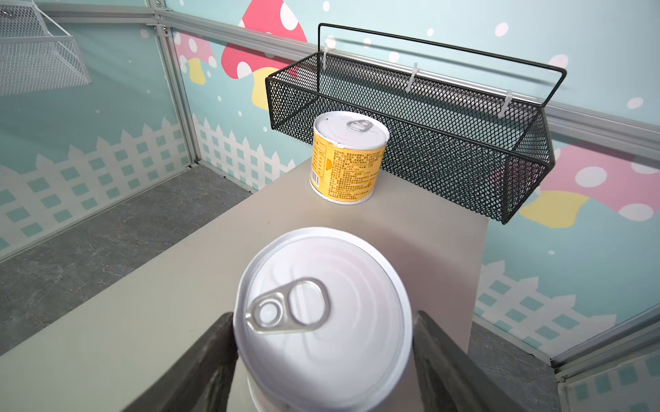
In the tool frame, the yellow can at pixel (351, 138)'s up/down displacement from the approach line is 3.6 cm up.
The horizontal offset in the image from the tool tip to the yellow can is 2.8 cm right.
In the pointing direction, the distance still to close between the jaws and the yellow can is 15.3 cm.
